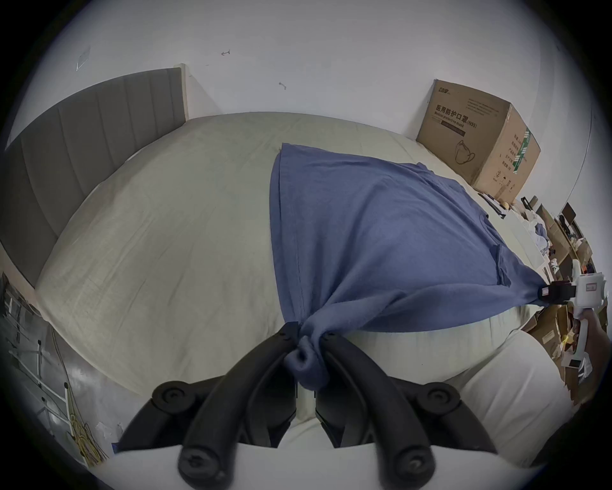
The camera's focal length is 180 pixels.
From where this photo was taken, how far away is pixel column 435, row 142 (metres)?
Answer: 0.803 m
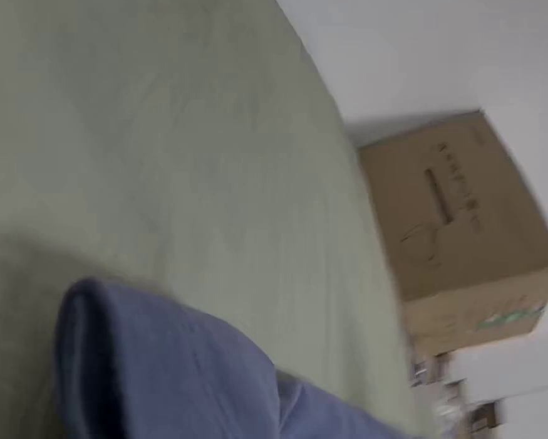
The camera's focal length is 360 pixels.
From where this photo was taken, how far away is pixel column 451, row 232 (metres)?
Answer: 0.937 m
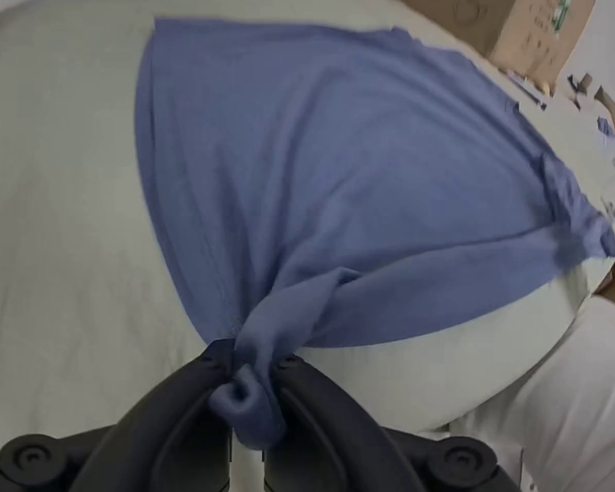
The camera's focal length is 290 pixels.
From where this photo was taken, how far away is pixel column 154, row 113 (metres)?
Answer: 0.193 m
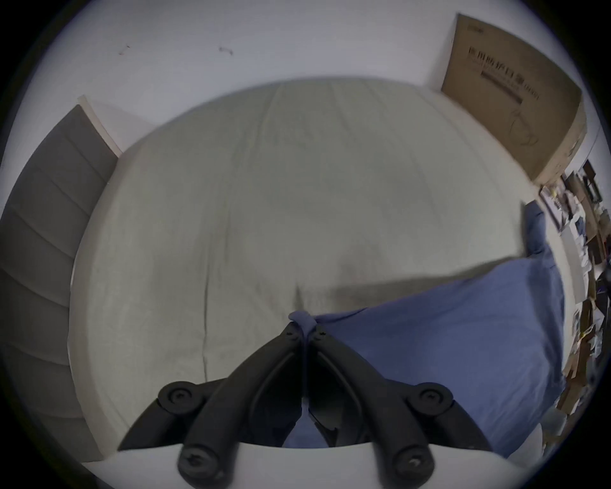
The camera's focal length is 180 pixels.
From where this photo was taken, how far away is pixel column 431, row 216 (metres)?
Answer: 0.193 m
